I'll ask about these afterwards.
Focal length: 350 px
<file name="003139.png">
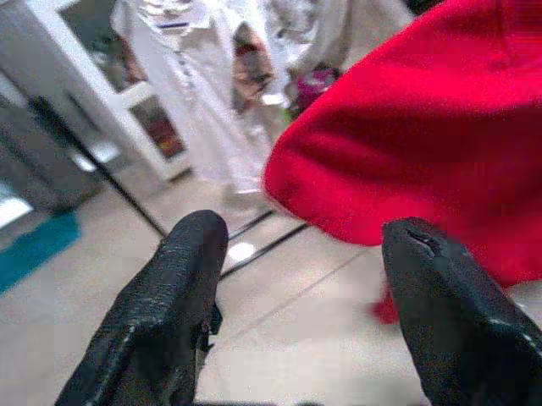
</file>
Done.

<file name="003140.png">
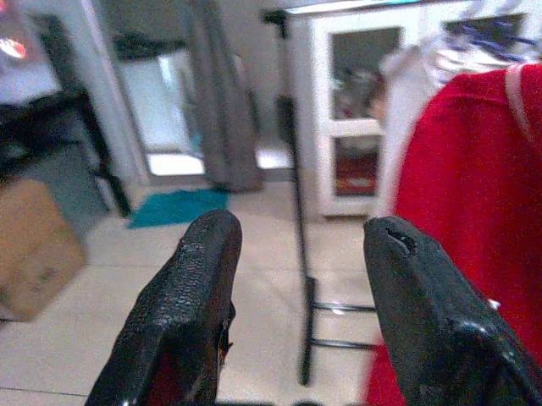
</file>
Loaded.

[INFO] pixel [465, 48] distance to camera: 24.1 inches
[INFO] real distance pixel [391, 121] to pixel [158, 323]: 31.4 inches
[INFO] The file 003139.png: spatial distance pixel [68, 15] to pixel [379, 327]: 49.2 inches
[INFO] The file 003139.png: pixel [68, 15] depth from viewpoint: 40.5 inches
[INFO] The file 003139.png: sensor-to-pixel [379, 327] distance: 33.3 inches
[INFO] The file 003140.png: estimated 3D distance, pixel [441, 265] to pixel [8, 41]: 53.0 inches
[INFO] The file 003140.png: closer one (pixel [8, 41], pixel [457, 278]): pixel [457, 278]
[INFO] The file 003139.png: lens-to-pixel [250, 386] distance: 33.1 inches
